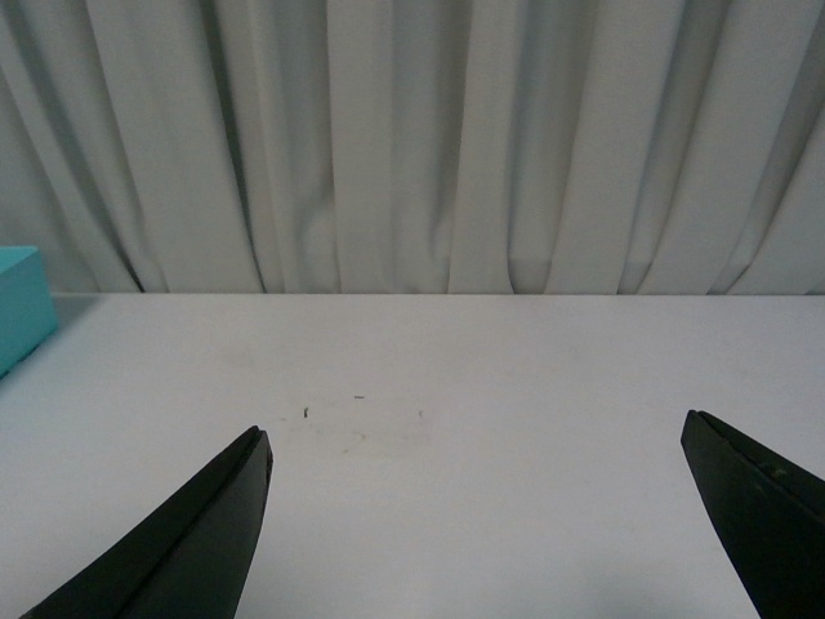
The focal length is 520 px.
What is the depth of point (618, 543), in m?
0.37
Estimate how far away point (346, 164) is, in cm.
54.5
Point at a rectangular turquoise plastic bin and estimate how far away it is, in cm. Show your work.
Pixel: (23, 265)
Endpoints: (29, 246), (29, 352)
Size in the image = 352 − 246 = 106 px
Actual size ≈ 11.7 cm
Depth = focal length × actual size / size in the image = 520 × 11.7 / 106 = 57.4 cm
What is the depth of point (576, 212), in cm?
58.7
